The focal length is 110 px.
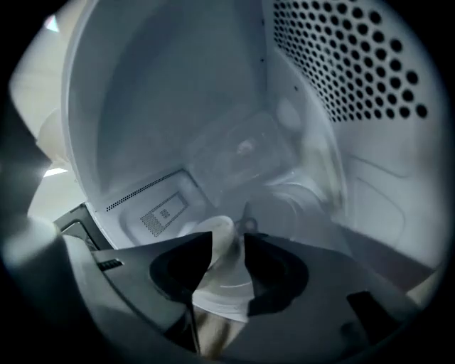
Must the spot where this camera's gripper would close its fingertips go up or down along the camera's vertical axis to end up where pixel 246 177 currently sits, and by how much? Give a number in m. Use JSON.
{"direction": "up", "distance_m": 0.061}

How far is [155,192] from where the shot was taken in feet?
0.736

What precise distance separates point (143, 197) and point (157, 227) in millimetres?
74

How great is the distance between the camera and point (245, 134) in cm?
23.8

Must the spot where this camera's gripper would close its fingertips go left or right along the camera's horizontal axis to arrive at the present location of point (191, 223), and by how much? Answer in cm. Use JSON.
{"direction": "left", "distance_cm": 9.4}

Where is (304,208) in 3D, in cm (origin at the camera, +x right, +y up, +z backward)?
(10.6, -4.0, -13.0)

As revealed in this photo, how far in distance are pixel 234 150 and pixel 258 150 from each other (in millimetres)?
58

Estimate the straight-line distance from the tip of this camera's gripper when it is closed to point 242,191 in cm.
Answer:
19.9

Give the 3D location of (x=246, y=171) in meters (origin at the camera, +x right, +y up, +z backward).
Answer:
(0.048, 0.023, -0.283)

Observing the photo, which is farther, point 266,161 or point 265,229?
point 266,161

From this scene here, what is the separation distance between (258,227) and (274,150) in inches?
6.96

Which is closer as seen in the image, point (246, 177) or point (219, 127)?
point (219, 127)

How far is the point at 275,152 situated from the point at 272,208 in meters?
0.138

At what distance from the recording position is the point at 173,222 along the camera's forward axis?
24.6 centimetres

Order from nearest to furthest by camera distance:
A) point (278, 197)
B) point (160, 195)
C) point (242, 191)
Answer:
point (278, 197), point (160, 195), point (242, 191)

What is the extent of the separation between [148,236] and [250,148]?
304mm

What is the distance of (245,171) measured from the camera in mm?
283

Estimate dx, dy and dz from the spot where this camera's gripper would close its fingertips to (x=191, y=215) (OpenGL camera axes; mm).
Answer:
(-101, -47, -185)

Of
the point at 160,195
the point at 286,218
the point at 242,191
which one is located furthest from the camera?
the point at 242,191

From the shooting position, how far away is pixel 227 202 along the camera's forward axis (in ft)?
1.018

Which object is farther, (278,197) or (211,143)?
(211,143)

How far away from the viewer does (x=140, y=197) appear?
186 millimetres

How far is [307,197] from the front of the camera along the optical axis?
5.84 inches

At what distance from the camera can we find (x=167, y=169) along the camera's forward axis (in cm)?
24.3

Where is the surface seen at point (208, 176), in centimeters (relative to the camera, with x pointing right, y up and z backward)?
(-6.1, 1.3, -31.6)

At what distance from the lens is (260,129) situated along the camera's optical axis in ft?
0.729

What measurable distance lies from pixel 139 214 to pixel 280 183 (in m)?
0.320
